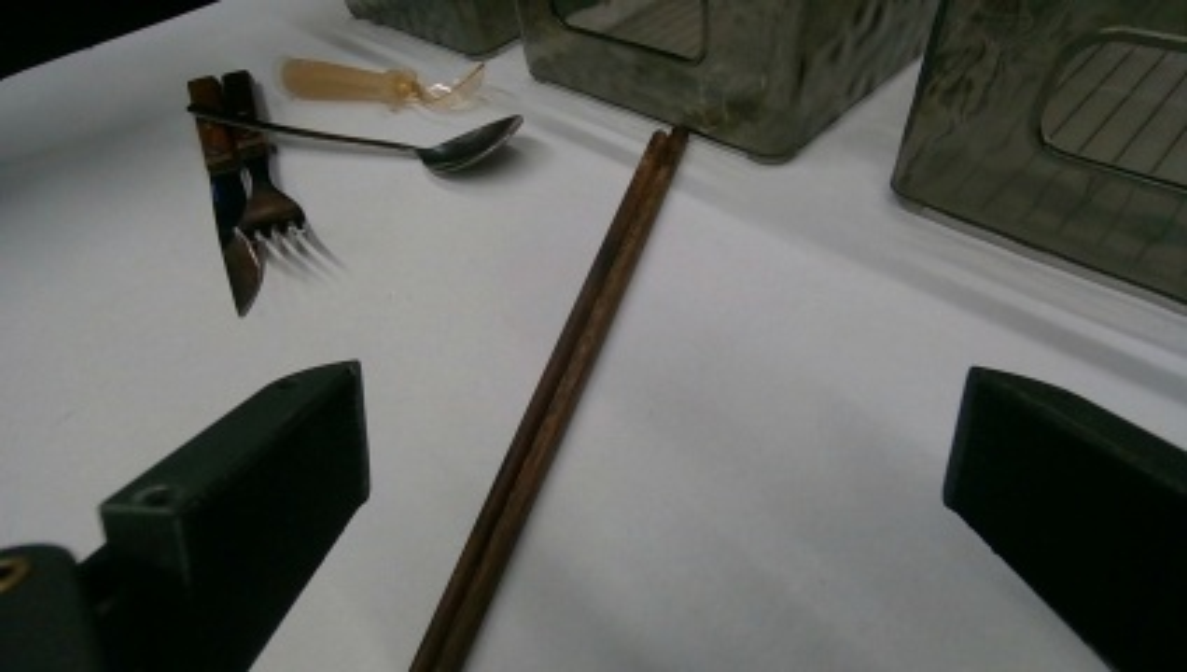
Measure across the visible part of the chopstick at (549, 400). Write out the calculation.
True span ≈ 1.3 cm
Endpoints: (532, 393), (573, 411)
Apparent span = √((573 − 532)² + (411 − 393)²) = 45 px
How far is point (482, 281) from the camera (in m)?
0.21
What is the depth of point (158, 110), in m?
0.35
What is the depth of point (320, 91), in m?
0.32
